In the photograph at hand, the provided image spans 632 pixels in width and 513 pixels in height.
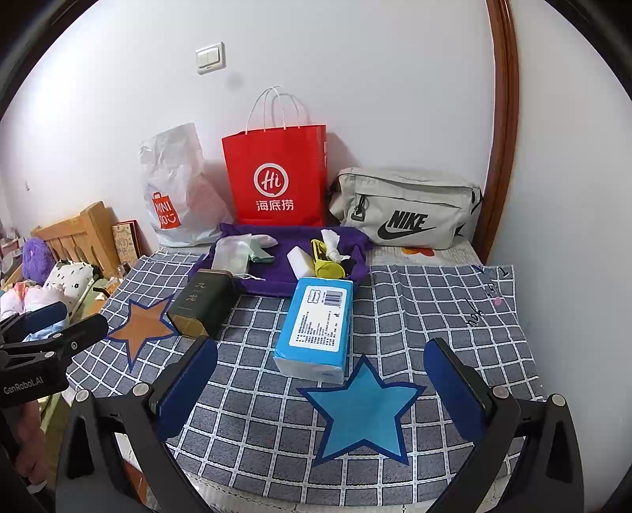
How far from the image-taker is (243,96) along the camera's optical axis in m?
0.507

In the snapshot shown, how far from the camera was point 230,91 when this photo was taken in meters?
0.498

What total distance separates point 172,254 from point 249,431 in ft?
1.688

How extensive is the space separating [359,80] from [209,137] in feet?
1.463

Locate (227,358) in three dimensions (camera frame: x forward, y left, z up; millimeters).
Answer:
(342, 146, -141)

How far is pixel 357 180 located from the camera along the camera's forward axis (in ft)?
1.732

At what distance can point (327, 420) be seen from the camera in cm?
26.3

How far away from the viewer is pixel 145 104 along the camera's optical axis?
1.635 feet

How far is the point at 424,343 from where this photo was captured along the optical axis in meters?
0.344

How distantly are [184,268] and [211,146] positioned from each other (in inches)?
14.38

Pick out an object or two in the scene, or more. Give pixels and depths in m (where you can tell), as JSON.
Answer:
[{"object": "blue tissue pack", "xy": [318, 322], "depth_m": 0.326}, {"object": "mesh pouch", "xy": [233, 250]}, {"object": "checked cloth", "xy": [434, 311], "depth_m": 0.399}, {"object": "dark tea tin", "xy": [201, 302], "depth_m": 0.355}, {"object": "purple cloth", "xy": [276, 272], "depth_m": 0.502}, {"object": "grey Nike pouch", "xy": [407, 207], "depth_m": 0.515}]

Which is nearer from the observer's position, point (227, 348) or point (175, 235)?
point (227, 348)

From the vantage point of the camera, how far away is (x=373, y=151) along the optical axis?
580 millimetres

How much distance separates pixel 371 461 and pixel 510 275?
0.508m

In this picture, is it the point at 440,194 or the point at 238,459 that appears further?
the point at 440,194

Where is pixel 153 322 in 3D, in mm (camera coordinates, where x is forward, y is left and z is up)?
(391, 333, -108)

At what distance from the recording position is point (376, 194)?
1.711 feet

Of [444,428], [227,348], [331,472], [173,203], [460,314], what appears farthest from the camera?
[173,203]
